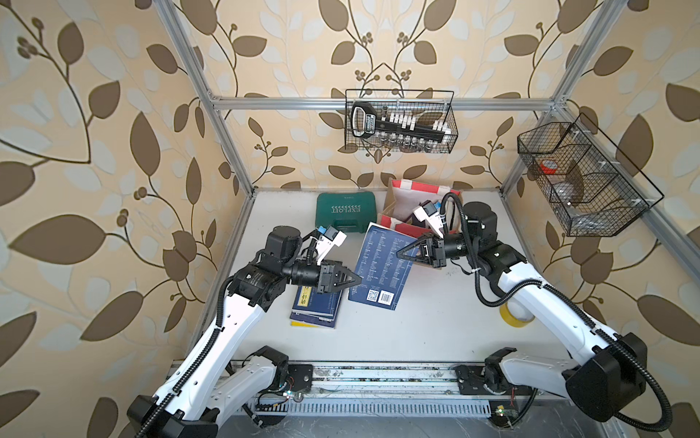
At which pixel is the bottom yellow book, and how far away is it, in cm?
(299, 323), 84.0 cm
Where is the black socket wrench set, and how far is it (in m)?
(369, 122), 0.867 m
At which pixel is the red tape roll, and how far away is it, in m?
(548, 166), 0.815 m
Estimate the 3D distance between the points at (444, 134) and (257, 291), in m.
0.692
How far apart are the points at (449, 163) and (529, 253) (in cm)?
47.7
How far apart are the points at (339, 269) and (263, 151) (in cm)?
73.7
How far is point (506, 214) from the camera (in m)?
1.132
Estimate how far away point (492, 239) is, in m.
0.582
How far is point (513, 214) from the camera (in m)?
1.184
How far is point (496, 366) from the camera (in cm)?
64.8
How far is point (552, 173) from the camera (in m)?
0.840
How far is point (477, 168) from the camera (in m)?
1.164
